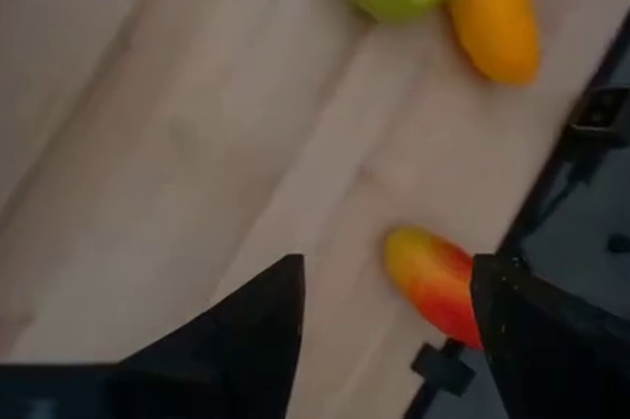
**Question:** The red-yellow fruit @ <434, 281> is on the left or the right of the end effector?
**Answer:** right

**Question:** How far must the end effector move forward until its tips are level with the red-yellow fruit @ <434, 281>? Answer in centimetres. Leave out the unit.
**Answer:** 19.5

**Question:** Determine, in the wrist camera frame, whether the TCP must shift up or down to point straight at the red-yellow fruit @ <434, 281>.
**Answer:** down

